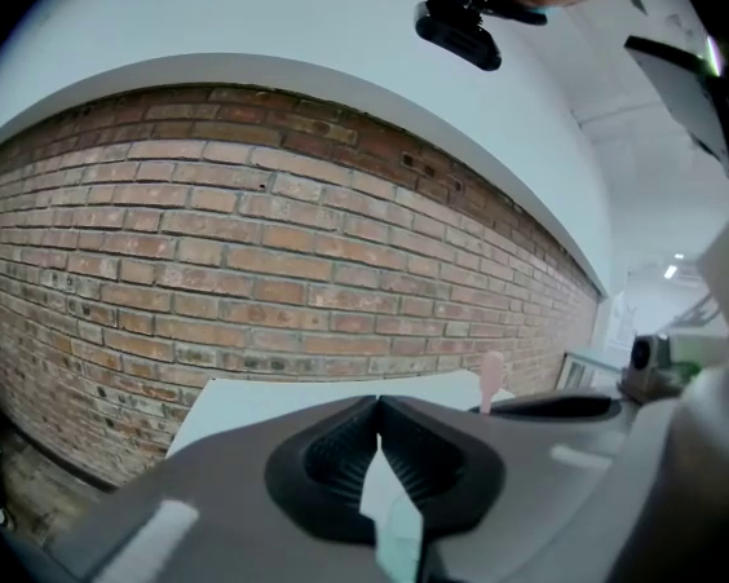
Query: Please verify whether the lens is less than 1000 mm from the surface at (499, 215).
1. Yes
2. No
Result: 1
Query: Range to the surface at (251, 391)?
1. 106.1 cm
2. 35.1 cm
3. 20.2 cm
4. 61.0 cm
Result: 2
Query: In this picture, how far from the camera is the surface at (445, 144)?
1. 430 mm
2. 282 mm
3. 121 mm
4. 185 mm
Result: 1
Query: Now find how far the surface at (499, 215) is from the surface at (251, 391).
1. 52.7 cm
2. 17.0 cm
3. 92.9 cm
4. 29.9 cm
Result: 3
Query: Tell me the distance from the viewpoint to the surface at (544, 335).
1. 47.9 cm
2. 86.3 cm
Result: 2
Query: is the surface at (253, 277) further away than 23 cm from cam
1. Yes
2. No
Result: 1
